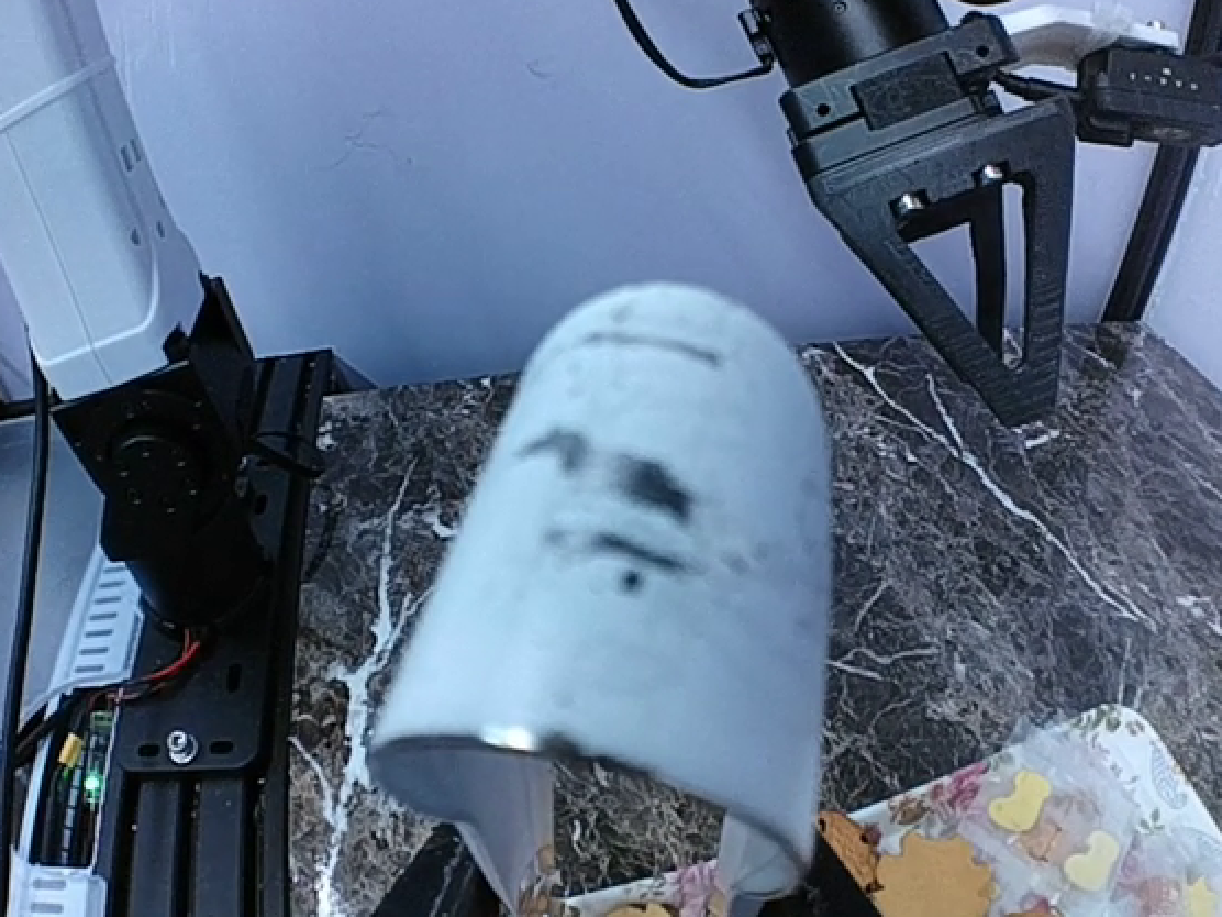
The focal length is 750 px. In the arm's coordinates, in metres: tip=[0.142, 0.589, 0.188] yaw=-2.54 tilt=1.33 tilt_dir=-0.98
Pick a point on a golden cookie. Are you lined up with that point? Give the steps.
Golden cookie: at (935, 885)
Going straight down, the gripper lands at: (626, 839)
Gap right in the picture ≈ 0.116 m
Gap up in the picture ≈ 0.035 m (measured in the arm's xy plane; from this camera angle, the point appears below the landing spot)
Picture right, in the arm's axes = (cos(yaw), sin(yaw)) = (cos(-2.54), sin(-2.54)) = (-0.824, -0.566)
Picture up, in the arm's axes = (-sin(yaw), cos(yaw)) = (0.566, -0.824)
Move = gap right × picture right + gap up × picture up = 0.116 × (-0.824, -0.566) + 0.035 × (0.566, -0.824) = (-0.076, -0.094) m
Goal = tip + move = (0.142, 0.589) + (-0.076, -0.094) = (0.066, 0.495) m
Distance to move = √((-0.076)² + (-0.094)²) = 0.121 m
Lined up (within 0.02 m)? 0.121 ≥ 0.02, so no
